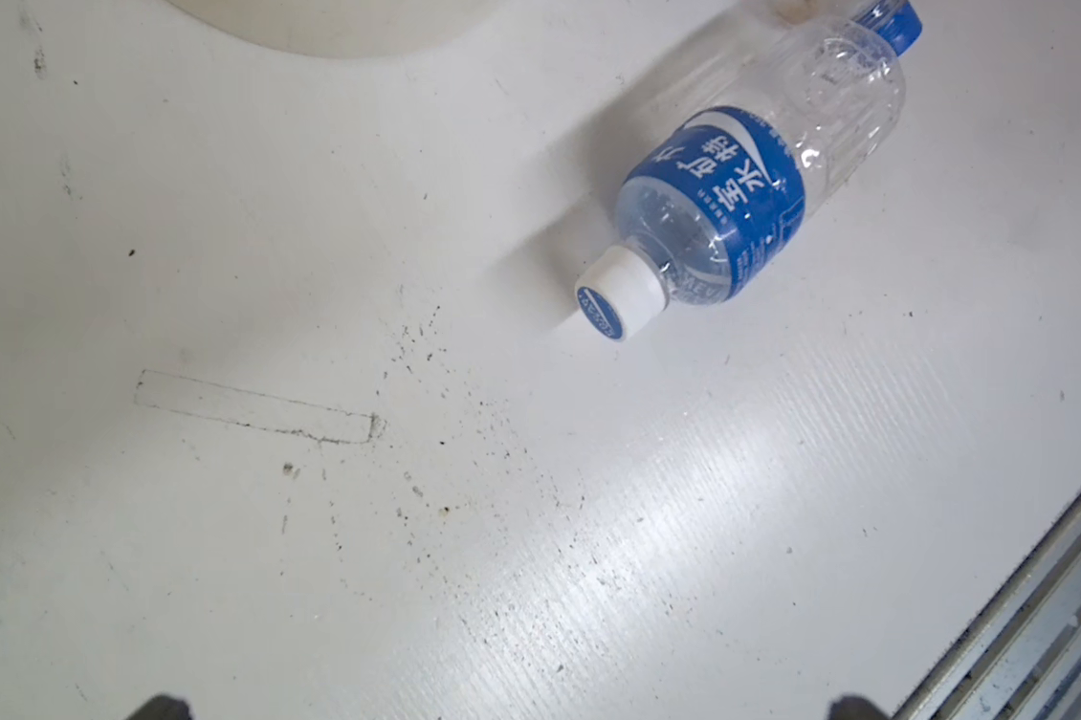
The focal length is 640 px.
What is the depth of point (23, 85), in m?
0.223
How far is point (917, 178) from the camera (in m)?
0.339
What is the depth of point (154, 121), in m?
0.234
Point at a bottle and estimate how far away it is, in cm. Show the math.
Location: (715, 201)
Edge pixels: (591, 322), (882, 38)
Size in the image = √((882 − 591)² + (322 − 38)²) = 407 px
True size ≈ 16.2 cm
Depth = focal length × true size / size in the image = 640 × 16.2 / 407 = 25.5 cm
